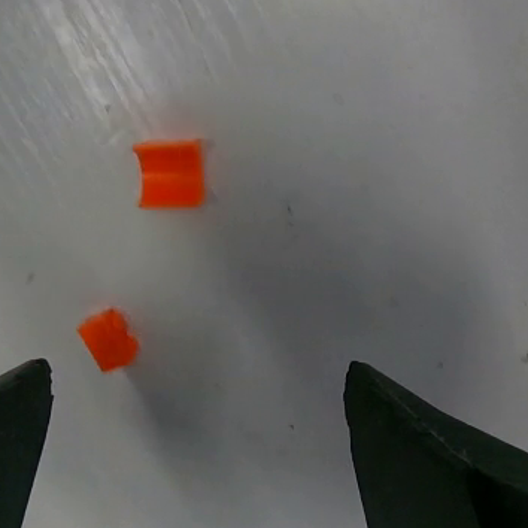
Could you estimate how far the small orange lego near 109,342 is from the fingertips of the gripper in inches? Tell me briefly.
Around 1.4 inches, I'd say.
